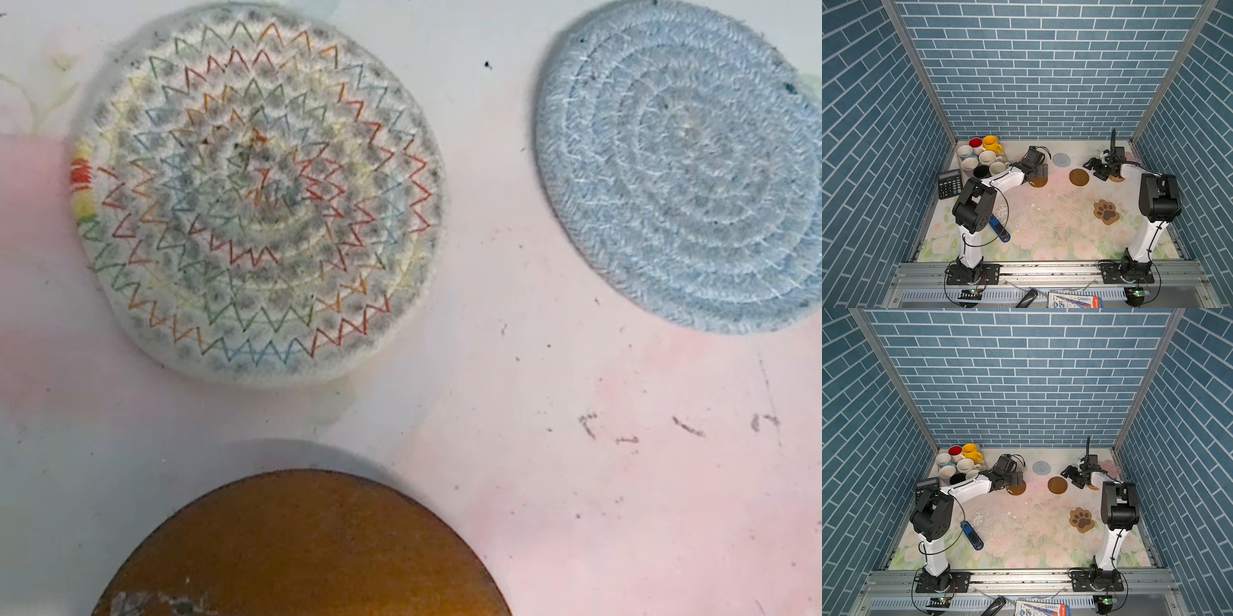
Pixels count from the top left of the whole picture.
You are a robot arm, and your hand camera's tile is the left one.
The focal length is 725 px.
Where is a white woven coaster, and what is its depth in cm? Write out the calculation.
Location: (259, 191)
Edges: (255, 2), (255, 382)
Size in the image = 382 - 2 = 380 px
Actual size: about 10.7 cm
Depth = focal length * actual size / size in the image = 725 * 10.7 / 380 = 20.4 cm
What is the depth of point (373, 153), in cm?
21.1
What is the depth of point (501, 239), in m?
0.216
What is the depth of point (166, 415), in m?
0.187
